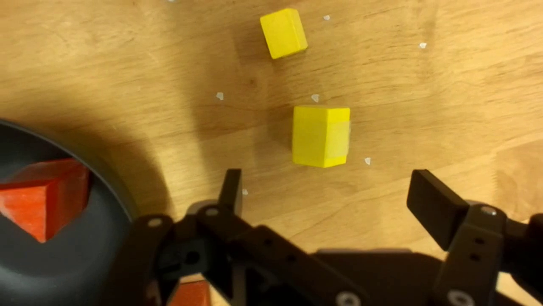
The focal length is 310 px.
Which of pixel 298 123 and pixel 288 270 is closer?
pixel 288 270

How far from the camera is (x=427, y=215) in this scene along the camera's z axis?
14.4 centimetres

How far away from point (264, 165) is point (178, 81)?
90 mm

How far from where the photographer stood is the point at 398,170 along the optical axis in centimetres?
26.6

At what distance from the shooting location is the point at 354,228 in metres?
0.272

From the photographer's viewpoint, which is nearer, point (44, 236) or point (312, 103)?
point (44, 236)

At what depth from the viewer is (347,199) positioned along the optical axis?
0.867ft

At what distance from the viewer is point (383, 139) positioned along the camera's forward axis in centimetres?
25.8

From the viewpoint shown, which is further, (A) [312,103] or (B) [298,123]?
(A) [312,103]

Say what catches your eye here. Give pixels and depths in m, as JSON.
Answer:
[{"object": "red wedge", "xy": [43, 193], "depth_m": 0.177}]

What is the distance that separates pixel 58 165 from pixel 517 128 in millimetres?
366

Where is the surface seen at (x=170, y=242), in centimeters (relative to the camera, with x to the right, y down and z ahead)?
(-3.4, 2.9, 10.2)

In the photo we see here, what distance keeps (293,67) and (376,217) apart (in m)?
0.147

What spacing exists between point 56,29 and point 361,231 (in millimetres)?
274

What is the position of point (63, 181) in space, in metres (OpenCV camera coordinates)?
(-0.129, 0.017, 0.192)

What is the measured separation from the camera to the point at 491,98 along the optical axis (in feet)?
0.867

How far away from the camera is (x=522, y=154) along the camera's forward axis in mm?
282

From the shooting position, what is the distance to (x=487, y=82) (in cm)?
26.1
